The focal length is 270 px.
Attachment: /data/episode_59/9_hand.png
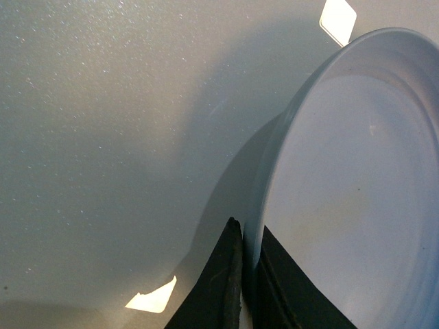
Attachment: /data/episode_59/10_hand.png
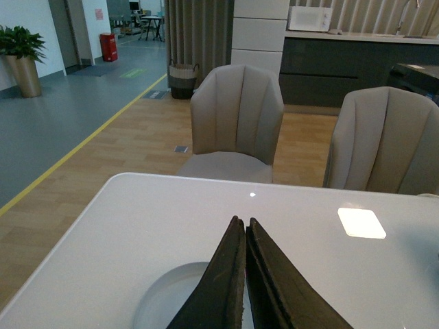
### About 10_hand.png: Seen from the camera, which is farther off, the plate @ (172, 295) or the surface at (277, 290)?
the plate @ (172, 295)

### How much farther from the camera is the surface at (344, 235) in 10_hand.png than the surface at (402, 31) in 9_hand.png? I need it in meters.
0.482 m

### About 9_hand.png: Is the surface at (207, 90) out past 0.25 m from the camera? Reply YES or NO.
NO

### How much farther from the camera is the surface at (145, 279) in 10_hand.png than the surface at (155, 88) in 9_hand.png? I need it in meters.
0.369 m

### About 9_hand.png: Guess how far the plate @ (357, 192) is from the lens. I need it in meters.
0.143 m

